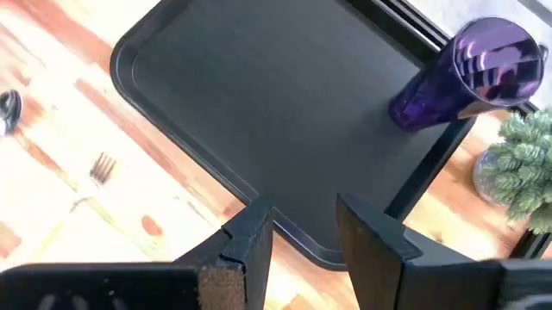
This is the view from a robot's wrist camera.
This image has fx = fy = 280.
On which side of the plant located at (520, 170) does the gripper appear in the picture, right or left? Answer: Left
Relative to the gripper, is the purple cup located at (481, 77) positioned on the left or the right in this image? Answer: Right
Should the purple cup located at (481, 77) go down or up in the frame in order to reach the plant located at (520, 170)? Answer: Down
Does the gripper overshoot the plant located at (520, 170) with its fingertips when it advances 11 centimeters in its pointing direction? Answer: No
